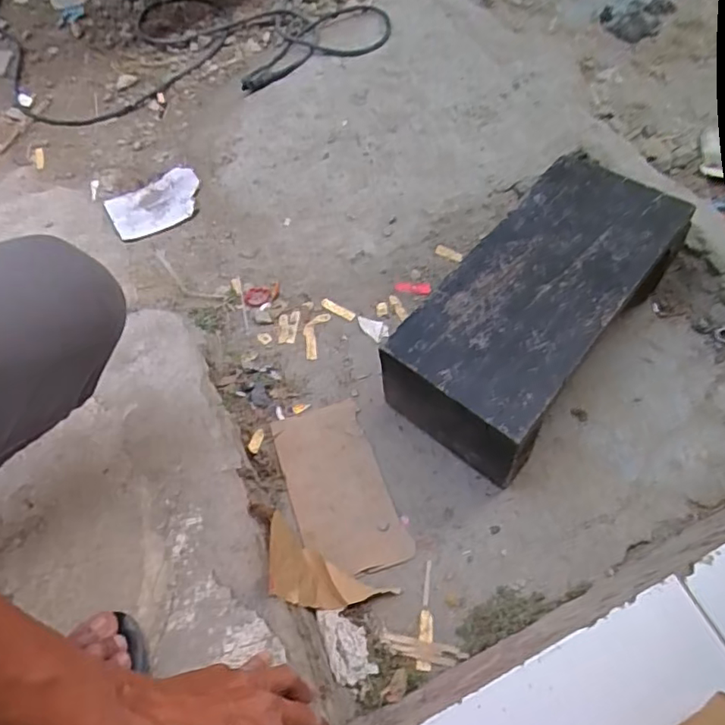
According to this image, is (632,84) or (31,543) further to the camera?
(632,84)

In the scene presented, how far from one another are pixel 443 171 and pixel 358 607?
0.687m

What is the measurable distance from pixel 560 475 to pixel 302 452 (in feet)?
1.078

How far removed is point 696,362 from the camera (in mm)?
783

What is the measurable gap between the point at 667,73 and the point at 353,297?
70.8 centimetres

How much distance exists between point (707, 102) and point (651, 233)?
1.486 feet

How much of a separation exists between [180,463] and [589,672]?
0.449 metres

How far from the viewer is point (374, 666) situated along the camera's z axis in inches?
23.51

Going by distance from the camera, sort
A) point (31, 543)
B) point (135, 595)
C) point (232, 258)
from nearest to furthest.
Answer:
point (135, 595), point (31, 543), point (232, 258)

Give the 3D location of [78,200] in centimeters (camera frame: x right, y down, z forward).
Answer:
(-50.8, -28.9, 102.1)

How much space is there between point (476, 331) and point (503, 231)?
160 mm

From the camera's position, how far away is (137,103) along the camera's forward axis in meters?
1.135

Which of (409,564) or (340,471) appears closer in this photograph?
(409,564)

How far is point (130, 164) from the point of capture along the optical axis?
1.079 meters

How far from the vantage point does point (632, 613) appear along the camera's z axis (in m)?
0.464

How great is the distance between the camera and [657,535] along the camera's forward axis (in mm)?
665

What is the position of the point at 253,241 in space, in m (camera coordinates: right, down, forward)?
(-0.183, -0.203, 0.959)

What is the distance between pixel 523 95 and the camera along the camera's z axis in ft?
3.256

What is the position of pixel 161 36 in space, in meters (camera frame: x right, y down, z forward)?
(-0.436, -0.705, 1.236)

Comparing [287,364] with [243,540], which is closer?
[243,540]

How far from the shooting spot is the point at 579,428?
744mm

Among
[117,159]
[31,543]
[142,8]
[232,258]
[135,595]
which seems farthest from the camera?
[142,8]

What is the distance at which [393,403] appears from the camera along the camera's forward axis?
764 millimetres
